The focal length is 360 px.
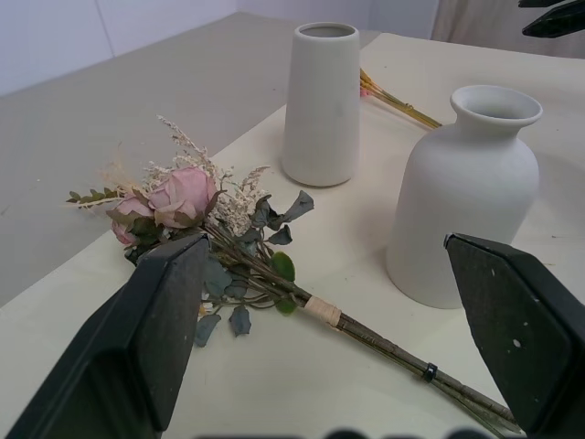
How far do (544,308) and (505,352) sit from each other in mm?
17

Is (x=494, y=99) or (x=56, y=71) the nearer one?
(x=494, y=99)

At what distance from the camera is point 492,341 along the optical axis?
81mm

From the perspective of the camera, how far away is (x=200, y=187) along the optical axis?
0.771 feet

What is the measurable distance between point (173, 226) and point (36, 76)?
53.7 cm

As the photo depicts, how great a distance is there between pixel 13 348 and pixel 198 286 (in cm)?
23.8

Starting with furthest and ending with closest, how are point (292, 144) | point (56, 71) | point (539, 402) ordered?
point (56, 71) > point (292, 144) > point (539, 402)

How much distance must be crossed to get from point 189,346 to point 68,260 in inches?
10.87

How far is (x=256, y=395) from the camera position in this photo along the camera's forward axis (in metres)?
0.220

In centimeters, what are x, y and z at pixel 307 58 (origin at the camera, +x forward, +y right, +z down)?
(28.9, 1.2, -13.2)

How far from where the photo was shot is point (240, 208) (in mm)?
266

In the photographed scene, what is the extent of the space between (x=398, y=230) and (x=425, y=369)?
0.091m

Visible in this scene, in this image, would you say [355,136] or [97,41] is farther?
[97,41]

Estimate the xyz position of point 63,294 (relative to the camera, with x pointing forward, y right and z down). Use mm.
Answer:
(279, -178, 56)

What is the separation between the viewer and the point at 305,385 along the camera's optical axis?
0.224 metres

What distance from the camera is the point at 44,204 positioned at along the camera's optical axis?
1.180 ft

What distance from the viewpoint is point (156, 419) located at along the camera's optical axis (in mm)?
68

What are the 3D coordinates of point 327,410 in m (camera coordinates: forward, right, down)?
(0.212, 0.021, 0.112)

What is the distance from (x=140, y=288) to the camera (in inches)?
2.73

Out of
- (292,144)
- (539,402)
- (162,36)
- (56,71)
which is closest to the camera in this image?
(539,402)

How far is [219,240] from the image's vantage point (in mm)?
254

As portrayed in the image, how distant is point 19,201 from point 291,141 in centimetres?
28.4

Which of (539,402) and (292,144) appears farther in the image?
(292,144)
